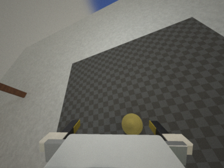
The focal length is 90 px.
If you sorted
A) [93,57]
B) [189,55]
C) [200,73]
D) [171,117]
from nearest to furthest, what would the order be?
[171,117], [200,73], [189,55], [93,57]

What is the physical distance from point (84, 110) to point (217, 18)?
2.200m

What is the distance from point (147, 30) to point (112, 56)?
1774mm

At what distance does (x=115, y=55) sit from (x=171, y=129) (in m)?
0.289

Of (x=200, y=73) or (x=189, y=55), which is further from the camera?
(x=189, y=55)

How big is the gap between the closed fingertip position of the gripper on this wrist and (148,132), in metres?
0.101

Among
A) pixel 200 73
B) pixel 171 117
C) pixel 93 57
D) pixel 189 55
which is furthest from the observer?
pixel 93 57

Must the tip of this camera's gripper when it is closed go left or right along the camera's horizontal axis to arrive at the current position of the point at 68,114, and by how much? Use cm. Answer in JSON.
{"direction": "left", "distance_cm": 14.2}

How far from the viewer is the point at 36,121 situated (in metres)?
1.482

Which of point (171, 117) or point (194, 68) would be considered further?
point (194, 68)

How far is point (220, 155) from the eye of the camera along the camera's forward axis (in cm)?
13.6

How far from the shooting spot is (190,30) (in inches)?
11.09

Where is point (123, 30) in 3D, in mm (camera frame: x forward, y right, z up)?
(2014, 263, 1240)

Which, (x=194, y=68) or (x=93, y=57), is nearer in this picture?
(x=194, y=68)

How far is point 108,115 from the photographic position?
0.231 meters

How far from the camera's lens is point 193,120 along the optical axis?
16.8 cm

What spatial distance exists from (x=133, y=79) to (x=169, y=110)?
11.8cm

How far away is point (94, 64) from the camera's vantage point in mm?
363

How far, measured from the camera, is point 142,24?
1.875 metres

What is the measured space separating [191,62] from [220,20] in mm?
1898

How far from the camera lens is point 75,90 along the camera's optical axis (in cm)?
32.4

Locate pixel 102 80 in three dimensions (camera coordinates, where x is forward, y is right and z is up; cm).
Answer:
(30.1, -3.2, 1.1)

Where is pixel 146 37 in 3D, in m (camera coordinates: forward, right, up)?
(0.338, 0.132, 0.181)

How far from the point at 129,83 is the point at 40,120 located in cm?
183.5

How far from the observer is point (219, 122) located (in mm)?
155

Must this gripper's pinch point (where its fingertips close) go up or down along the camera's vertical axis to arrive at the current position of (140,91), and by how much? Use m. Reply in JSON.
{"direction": "up", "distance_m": 0.038}

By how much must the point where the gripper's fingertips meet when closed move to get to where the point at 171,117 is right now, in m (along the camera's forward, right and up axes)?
(0.054, 0.121, -0.012)
